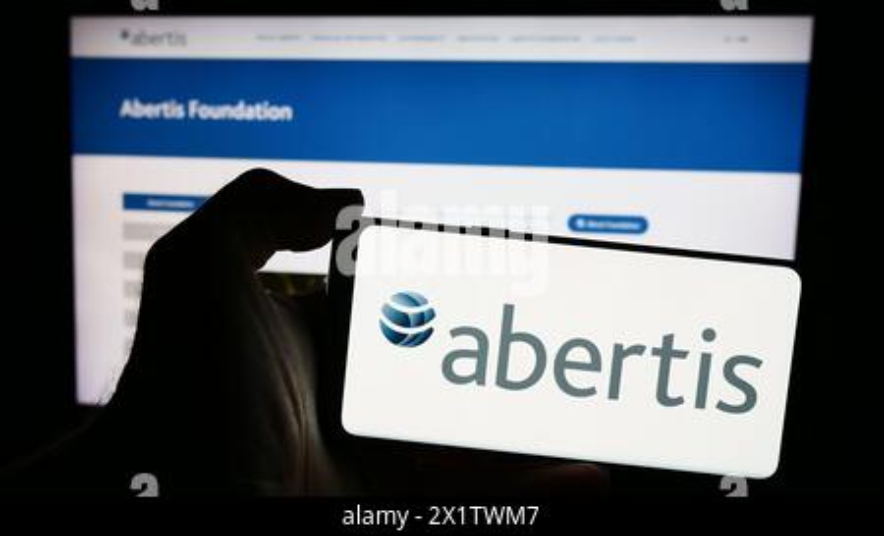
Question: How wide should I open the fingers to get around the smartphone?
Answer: 70 mm

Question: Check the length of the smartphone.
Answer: 148 mm

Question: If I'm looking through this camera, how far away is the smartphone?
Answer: 244 mm

